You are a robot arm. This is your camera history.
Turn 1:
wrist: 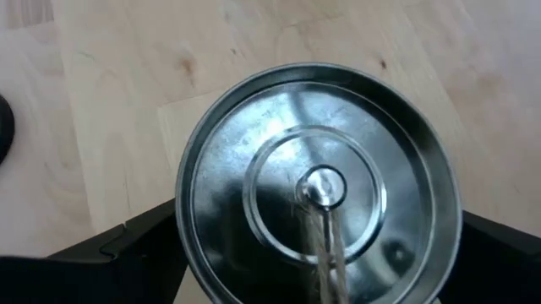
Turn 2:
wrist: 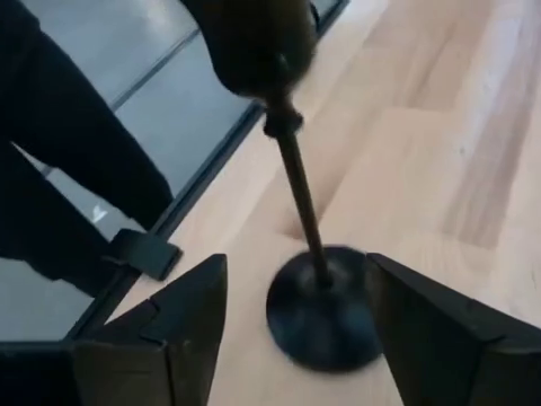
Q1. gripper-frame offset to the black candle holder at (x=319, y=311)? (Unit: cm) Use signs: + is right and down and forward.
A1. 2.0, 6.3, 6.4

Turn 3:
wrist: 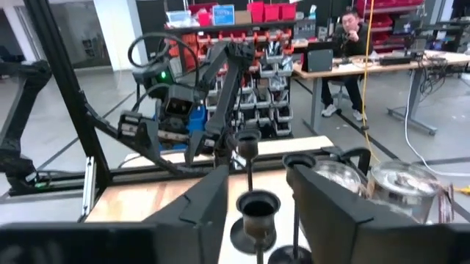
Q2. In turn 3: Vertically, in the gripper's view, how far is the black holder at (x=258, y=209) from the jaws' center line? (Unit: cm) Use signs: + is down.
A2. 6.2

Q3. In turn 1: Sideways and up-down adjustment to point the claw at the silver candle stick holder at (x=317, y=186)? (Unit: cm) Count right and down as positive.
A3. 0.3, -1.8

